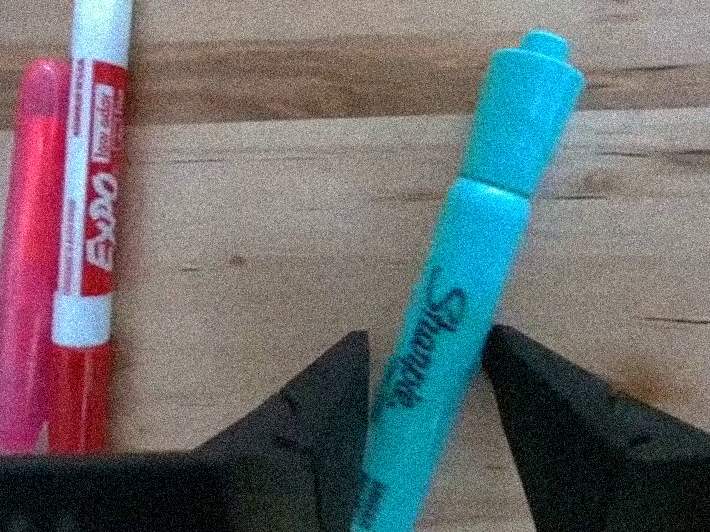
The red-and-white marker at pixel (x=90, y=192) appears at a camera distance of 10 centimeters.
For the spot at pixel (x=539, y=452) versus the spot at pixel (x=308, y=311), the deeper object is the spot at pixel (x=308, y=311).
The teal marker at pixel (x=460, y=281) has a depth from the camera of 9 centimeters.
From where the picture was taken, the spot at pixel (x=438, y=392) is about 9 centimeters away.
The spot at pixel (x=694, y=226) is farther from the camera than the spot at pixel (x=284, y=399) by 2 centimeters.
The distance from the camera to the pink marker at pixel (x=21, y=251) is 11 centimeters.
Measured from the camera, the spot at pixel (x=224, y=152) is 11 centimeters away.
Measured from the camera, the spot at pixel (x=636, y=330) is 10 centimeters away.
